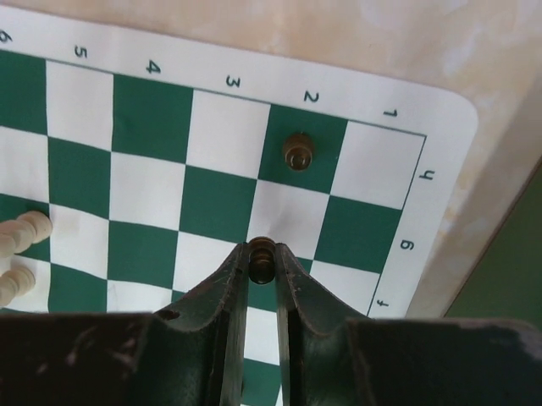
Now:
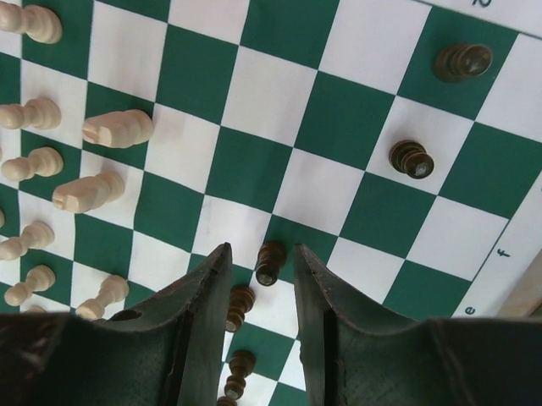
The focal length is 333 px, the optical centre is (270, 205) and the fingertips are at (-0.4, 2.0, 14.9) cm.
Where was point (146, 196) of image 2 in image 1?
[56, 285]
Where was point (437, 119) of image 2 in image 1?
[298, 196]
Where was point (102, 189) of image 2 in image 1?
[5, 289]
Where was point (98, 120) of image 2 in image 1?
out of view
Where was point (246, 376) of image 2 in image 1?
out of view
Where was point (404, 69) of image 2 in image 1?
[259, 157]
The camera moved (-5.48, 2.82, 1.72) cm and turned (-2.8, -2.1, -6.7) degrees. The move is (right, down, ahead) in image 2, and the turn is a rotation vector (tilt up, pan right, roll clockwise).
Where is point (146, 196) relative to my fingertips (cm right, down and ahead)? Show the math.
Match in image 1: (56, 285)
Lens distortion: small
Without the rotation = (56, 285) rotated by (2.8, 2.1, 6.7) degrees = (68, 243)
Disparity in x = 68 - 146 = -78 px
Pixels from centre = 68 - 270 = -202 px
Depth = (focal length * move right - pixels from centre * move ahead) / disparity = (333 * (-5.48) - (-202) * 1.72) / (-78) = (-1824.84 - (-347.44)) / (-78) = -1477.4 / (-78) = 18.9 cm
Right of the camera = (x - centre x) * depth / focal length = (146 - 270) * 18.9 / 333 = -7.0 cm
Down from the camera = (y - centre y) * depth / focal length = (196 - 205) * 18.9 / 333 = -0.5 cm
From the fingertips = (right, down, depth) - fingertips = (-7.0, -0.5, 18.9) - (-0.4, 2.0, 14.9) = (-6.6, -2.5, 4.0) cm
Between the fingers? no
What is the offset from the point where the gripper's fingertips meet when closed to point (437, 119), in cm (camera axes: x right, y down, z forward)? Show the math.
Match in image 1: (298, 196)
Lens distortion: small
Without the rotation = (298, 196) rotated by (2.8, 2.1, 6.7) degrees = (312, 184)
Disparity in x = 312 - 437 = -125 px
Pixels from centre = 312 - 270 = 42 px
Depth = (focal length * move right - pixels from centre * move ahead) / disparity = (333 * (-5.48) - 42 * 1.72) / (-125) = (-1824.84 - 72.24) / (-125) = -1897.08 / (-125) = 15.2 cm
Right of the camera = (x - centre x) * depth / focal length = (437 - 270) * 15.2 / 333 = 7.6 cm
Down from the camera = (y - centre y) * depth / focal length = (119 - 205) * 15.2 / 333 = -3.9 cm
From the fingertips = (right, down, depth) - fingertips = (7.6, -3.9, 15.2) - (-0.4, 2.0, 14.9) = (8.0, -5.9, 0.3) cm
Between the fingers? no
